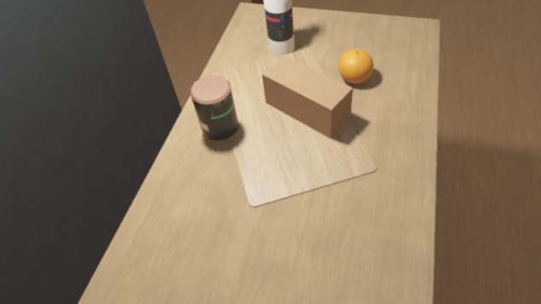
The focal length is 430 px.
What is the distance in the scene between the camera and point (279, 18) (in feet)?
2.950

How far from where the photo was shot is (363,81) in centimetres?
88.4

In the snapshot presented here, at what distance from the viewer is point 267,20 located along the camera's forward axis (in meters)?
0.921

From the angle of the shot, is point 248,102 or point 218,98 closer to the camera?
point 218,98

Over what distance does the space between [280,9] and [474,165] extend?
1.319m

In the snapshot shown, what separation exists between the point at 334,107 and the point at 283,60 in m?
0.162

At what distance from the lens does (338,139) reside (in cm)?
81.2

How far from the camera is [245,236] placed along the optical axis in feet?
2.325

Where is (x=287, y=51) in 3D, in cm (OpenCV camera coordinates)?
(3.9, -23.1, 97.4)

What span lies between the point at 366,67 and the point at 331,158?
0.693 ft

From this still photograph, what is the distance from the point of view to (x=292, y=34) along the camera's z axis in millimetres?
954

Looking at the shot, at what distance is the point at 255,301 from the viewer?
64.4 centimetres

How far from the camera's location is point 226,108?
2.550 feet

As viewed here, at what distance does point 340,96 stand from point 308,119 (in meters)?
0.082

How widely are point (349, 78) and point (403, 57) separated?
0.163 m

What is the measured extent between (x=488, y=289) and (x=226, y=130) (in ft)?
3.976

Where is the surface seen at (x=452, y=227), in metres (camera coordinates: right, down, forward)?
(0.704, 0.291, 1.662)

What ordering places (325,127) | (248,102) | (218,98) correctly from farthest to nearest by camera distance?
(248,102) → (325,127) → (218,98)

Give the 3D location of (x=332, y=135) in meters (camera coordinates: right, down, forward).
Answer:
(0.119, -0.032, 0.815)

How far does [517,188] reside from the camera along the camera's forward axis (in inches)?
68.49

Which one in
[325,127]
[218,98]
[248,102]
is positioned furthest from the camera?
[248,102]

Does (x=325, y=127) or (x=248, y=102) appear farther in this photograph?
(x=248, y=102)
